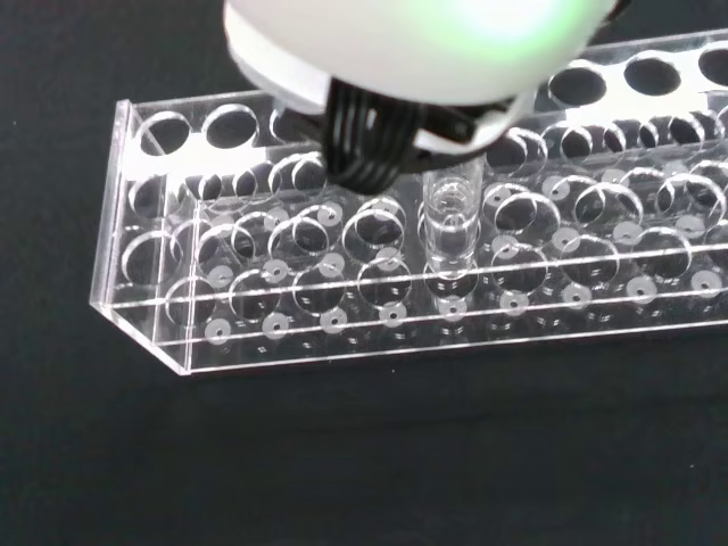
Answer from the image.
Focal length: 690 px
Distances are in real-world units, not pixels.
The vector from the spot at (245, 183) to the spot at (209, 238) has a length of 30 mm.
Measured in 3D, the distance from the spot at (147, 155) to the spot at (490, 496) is 173 mm.
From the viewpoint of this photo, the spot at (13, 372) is 291 mm away.
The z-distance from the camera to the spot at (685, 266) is 268 mm.
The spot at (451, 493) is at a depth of 251 mm.
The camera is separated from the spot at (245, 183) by 294 mm.
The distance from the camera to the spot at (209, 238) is 280 mm.
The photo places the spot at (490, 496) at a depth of 249 mm.
